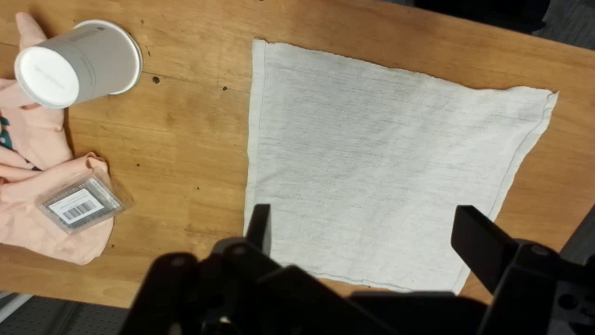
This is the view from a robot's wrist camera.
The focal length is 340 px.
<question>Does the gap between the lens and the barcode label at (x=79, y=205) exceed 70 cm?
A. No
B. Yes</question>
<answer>A. No</answer>
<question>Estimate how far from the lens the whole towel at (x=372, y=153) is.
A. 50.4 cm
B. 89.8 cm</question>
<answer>A. 50.4 cm</answer>
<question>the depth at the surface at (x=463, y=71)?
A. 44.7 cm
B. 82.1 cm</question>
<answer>A. 44.7 cm</answer>
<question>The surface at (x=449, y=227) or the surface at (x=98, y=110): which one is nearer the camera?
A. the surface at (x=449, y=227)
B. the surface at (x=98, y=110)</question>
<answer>B. the surface at (x=98, y=110)</answer>
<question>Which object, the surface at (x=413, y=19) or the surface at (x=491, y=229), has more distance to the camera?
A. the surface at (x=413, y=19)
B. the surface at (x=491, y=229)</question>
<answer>A. the surface at (x=413, y=19)</answer>
